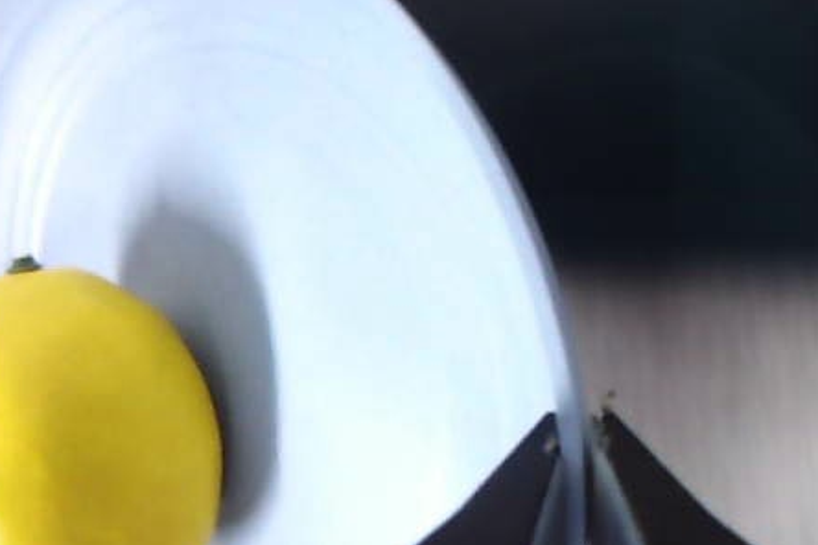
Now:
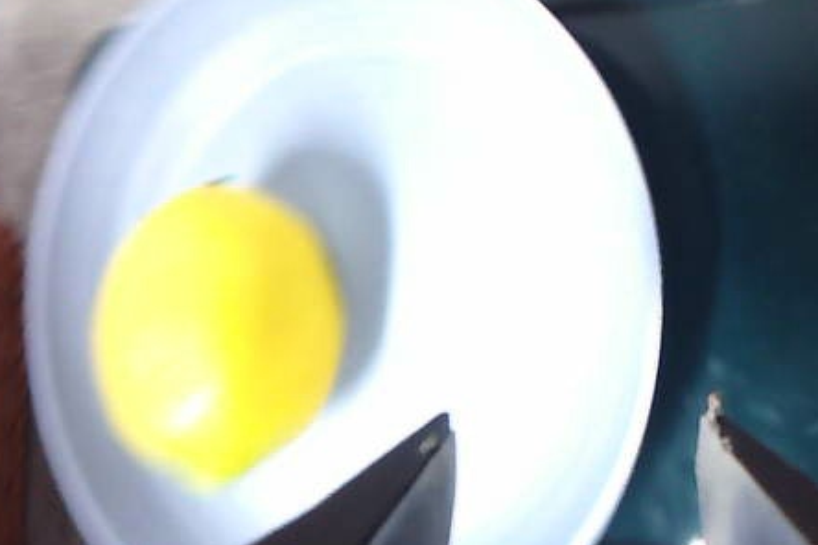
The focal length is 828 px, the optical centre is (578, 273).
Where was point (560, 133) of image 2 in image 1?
out of view
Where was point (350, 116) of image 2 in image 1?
out of view
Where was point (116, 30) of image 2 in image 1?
out of view
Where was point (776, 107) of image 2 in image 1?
out of view
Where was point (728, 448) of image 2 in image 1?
on the gripper
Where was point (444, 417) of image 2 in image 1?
on the gripper
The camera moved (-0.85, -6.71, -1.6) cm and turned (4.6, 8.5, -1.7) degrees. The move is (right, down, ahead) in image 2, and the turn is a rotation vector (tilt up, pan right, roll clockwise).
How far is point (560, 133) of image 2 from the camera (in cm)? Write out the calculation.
In image 1: out of view, so can't triangulate
Depth ≈ 20.3 cm
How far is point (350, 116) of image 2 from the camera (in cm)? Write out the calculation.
In image 1: out of view, so can't triangulate
Depth ≈ 23.3 cm
